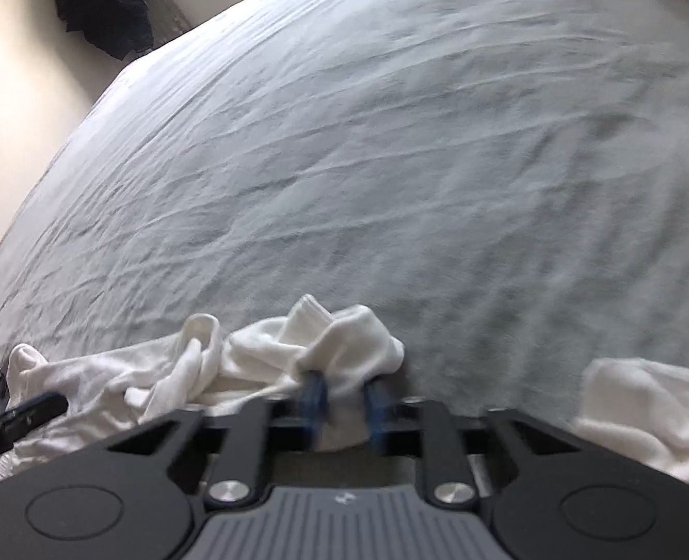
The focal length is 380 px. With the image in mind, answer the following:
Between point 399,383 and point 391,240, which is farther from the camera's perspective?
point 391,240

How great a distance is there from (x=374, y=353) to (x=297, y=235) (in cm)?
12.2

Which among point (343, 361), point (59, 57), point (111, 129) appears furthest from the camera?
point (59, 57)

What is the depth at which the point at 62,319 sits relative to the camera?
34.1cm

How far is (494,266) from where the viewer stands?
0.168m

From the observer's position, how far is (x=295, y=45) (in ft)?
1.566

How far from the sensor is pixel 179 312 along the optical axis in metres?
0.249

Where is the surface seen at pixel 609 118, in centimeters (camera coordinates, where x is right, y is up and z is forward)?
(16.7, 10.3, 18.5)

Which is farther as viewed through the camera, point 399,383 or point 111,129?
point 111,129

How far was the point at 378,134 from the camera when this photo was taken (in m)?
0.266

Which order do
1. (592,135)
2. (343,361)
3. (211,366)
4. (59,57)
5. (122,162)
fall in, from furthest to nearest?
(59,57), (122,162), (592,135), (211,366), (343,361)

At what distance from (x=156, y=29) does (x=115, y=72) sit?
0.384 metres

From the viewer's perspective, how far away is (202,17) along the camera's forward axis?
6.523 feet

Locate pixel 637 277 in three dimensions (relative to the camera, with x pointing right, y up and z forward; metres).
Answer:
(0.129, 0.002, 0.133)

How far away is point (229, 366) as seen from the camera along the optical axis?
16.2cm

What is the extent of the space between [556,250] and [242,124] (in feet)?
1.119

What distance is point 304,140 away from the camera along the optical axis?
11.99 inches

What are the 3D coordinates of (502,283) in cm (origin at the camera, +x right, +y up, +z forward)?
(7.1, -0.1, 16.2)

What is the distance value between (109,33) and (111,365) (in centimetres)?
241.8

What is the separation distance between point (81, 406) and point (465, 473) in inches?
9.90

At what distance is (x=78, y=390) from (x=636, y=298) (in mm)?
338

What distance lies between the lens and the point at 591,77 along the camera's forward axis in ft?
0.683

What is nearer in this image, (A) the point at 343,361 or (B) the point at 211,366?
(A) the point at 343,361
